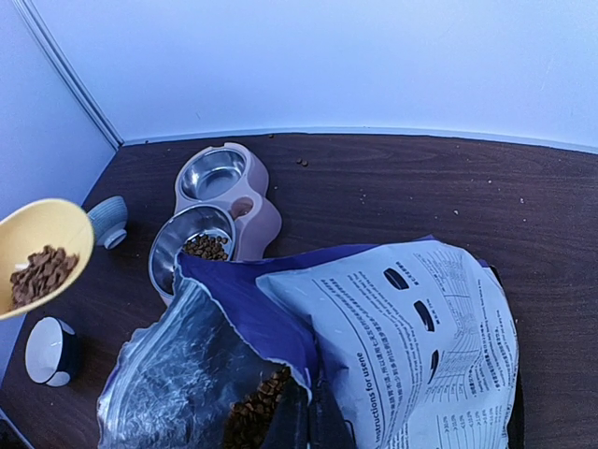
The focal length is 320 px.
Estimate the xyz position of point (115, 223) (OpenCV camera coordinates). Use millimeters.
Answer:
(-322, 1, 479)

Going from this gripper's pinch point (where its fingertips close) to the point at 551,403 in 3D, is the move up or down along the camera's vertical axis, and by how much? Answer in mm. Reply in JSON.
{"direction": "down", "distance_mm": 150}

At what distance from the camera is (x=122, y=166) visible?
67.3 cm

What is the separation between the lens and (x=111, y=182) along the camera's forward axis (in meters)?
0.64

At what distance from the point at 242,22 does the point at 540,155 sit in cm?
55.2

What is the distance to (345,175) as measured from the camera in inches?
19.48

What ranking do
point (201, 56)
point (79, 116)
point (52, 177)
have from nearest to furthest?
point (201, 56) < point (52, 177) < point (79, 116)

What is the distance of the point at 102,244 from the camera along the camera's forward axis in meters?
0.48

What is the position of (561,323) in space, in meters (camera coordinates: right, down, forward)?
(0.317, 0.124, 0.287)

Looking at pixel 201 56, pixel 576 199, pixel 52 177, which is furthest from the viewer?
pixel 52 177

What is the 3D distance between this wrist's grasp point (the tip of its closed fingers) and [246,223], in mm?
333

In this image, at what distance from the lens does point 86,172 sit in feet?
2.24

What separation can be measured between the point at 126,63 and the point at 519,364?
841mm

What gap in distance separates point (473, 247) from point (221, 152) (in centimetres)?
42.0

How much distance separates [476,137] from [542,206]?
0.562 ft

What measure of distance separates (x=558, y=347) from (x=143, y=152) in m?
0.86

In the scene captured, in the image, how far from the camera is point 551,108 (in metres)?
0.41

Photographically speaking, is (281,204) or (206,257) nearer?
(206,257)

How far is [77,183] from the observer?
65.7cm

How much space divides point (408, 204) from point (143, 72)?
0.58 metres

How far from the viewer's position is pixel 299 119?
0.59 metres

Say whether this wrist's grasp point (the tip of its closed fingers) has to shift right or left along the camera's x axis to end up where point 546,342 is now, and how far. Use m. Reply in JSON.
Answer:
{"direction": "right", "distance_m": 0.286}

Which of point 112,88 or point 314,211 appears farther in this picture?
point 112,88

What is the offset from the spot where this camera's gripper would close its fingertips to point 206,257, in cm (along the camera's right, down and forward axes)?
(-13.1, -0.8, 31.7)

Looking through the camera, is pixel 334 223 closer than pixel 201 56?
Yes

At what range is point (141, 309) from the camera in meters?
0.43

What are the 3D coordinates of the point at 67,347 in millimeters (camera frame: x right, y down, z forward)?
(-352, 187, 357)
